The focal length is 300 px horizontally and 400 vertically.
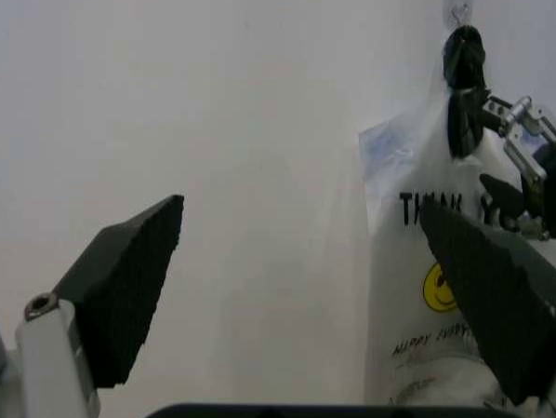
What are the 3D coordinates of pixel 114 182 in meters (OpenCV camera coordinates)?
(-0.214, -0.026, 0.393)

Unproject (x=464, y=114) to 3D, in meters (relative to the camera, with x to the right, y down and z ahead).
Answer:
(0.245, -0.093, 0.394)

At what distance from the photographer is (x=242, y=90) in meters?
0.39

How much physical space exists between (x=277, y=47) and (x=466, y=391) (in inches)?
17.90

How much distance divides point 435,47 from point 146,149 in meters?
0.40

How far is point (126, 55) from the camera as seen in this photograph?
37.5 cm

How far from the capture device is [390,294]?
37.5cm

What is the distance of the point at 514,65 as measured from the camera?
41.8 cm

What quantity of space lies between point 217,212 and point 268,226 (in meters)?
0.07

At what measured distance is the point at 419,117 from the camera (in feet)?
1.36

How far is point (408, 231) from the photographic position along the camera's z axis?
1.231 feet

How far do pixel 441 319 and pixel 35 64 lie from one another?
0.59m

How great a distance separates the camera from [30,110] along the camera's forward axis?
1.225 ft

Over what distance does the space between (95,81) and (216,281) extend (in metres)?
0.25

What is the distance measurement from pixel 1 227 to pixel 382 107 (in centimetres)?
52.0

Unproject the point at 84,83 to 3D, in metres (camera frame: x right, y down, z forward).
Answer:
(-0.244, -0.119, 0.375)

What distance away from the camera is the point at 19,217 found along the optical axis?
1.275ft

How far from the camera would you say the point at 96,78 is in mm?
375
